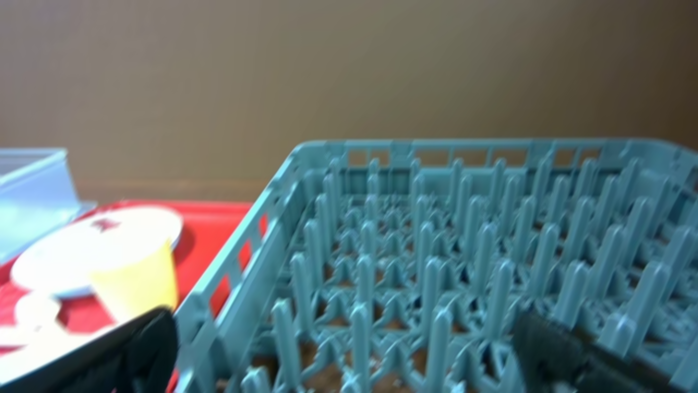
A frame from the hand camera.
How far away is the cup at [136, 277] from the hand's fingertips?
10.9 inches.

